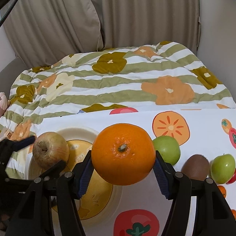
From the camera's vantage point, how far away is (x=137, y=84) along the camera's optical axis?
569 millimetres

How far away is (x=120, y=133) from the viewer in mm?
95

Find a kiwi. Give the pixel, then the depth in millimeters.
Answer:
(196, 166), 127 millimeters

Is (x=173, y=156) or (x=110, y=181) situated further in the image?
(x=173, y=156)

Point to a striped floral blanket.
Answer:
(122,82)

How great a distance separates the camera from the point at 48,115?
0.572 metres

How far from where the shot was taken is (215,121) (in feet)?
0.645

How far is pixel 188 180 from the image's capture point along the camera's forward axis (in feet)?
0.193

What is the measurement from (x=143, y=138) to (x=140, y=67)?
626 mm

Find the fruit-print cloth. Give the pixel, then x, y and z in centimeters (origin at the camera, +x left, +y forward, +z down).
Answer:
[204,127], at (-19.4, 19.6, 1.8)

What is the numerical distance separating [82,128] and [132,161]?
14.2cm

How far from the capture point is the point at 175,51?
0.708 metres

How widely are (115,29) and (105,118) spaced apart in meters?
1.049

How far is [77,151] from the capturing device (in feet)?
0.662

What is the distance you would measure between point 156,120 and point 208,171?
146 mm

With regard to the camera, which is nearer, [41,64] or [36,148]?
[36,148]

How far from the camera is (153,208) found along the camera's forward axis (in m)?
0.128

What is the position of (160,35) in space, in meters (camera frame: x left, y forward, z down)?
(-0.420, 0.868, -0.868)

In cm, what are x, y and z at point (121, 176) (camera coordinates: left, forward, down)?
(-0.3, 8.5, 4.9)

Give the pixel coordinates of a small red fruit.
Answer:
(235, 175)

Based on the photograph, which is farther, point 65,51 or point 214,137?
point 65,51
